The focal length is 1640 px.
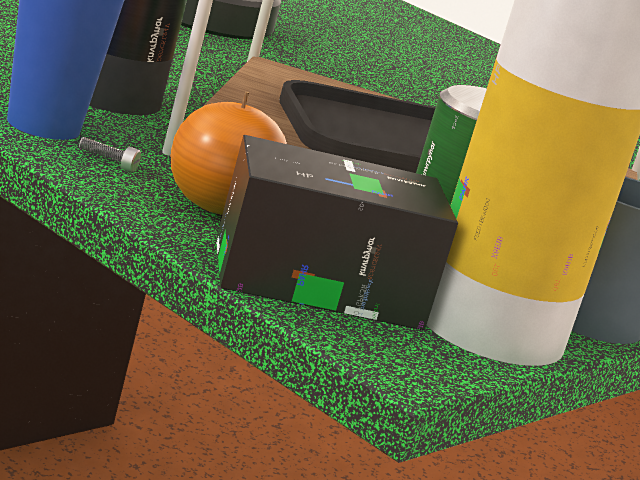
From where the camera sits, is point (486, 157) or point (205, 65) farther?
point (205, 65)

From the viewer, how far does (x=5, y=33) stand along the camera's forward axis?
126.9 centimetres

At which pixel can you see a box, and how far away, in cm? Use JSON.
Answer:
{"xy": [334, 233], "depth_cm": 90.3}

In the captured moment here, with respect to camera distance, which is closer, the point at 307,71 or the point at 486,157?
the point at 486,157

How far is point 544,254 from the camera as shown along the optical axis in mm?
896

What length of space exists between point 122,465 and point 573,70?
186.8 centimetres

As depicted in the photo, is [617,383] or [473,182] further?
[617,383]

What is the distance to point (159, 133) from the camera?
113.8cm

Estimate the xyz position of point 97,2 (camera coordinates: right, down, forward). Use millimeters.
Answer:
(-140, -149, 1032)

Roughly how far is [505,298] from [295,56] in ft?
1.921

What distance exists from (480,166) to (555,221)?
0.051 m

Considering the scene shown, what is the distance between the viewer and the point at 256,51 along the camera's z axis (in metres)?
1.355

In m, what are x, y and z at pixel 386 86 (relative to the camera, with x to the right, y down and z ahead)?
(0.058, -0.134, 1.430)

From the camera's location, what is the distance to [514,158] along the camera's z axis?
885 millimetres

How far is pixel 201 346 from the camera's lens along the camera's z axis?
122.56 inches

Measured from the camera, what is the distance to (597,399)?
97.1 centimetres

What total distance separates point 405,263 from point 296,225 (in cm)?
6.6

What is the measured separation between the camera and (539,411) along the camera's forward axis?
3.028ft
